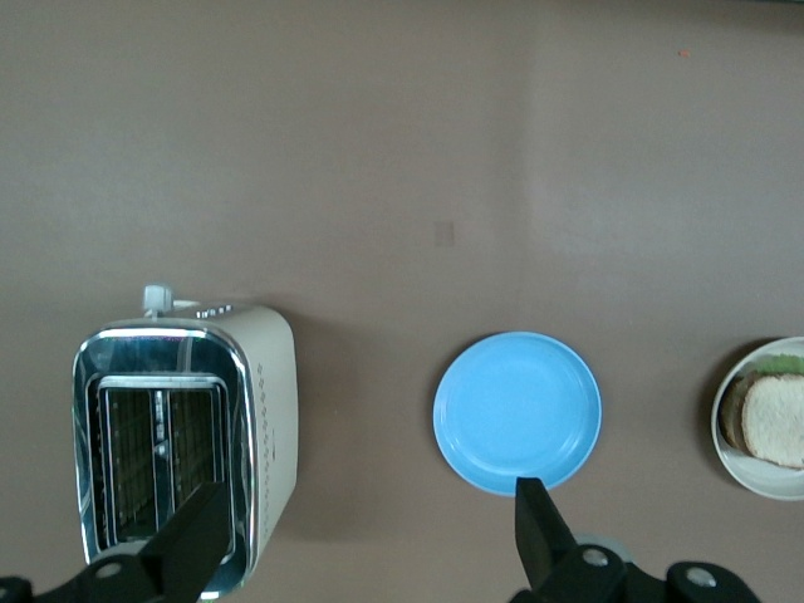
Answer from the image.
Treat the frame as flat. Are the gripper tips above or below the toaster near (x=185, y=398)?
Below
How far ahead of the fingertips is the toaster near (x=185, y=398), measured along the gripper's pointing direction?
25.3 cm
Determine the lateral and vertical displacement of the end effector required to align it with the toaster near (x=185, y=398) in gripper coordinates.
Left by 18.2 cm; down by 4.0 cm
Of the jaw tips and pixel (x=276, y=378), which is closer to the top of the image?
Pixel (x=276, y=378)
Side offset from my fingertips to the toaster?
Left by 18.2 cm
